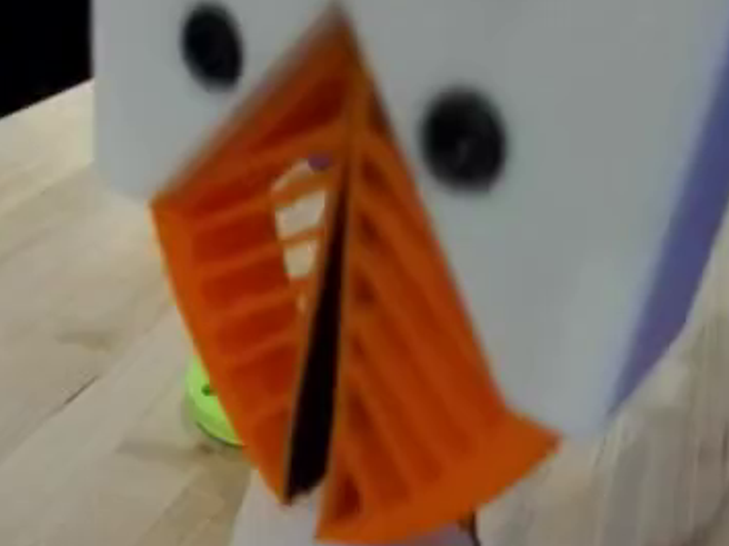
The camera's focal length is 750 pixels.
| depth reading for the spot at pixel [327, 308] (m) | 0.128 |
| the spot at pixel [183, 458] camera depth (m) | 0.380 |
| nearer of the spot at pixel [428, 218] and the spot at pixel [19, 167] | spot at pixel [428, 218] |
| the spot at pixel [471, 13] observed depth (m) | 0.085 |
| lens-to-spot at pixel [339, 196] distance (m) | 0.116 |
